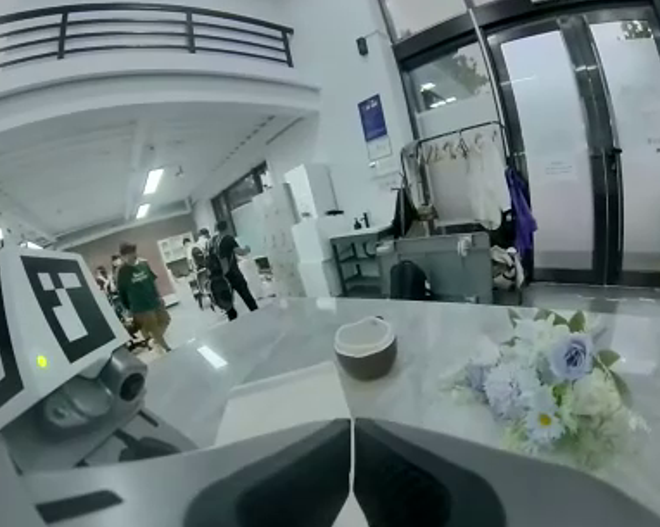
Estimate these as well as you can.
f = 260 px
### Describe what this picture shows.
A gripper is held over a glossy pale table with a small cup, a flat white object and a bunch of flowers on it, while people stand or walk in a bright indoor space behind.

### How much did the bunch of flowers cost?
Can't tell from the photo.

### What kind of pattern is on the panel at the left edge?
Black and white blocky squares, like a marker tag.

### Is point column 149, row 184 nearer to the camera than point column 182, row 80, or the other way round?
Point column 182, row 80.

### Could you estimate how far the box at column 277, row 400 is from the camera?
Approximately 27 centimetres.

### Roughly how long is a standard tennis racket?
A standard adult tennis racket is about 69 centimetres (27 inches) long.

